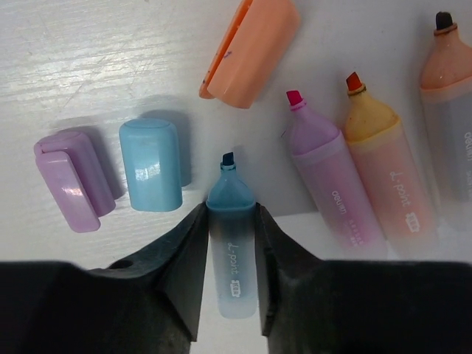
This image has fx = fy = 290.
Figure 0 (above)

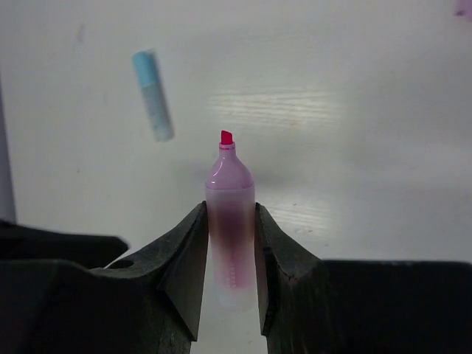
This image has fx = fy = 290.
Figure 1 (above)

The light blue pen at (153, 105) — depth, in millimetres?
roughly 383 millimetres

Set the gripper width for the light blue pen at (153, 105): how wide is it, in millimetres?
roughly 28 millimetres

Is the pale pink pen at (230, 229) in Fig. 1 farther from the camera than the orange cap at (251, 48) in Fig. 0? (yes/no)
yes

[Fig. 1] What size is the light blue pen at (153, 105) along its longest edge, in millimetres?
roughly 119 millimetres

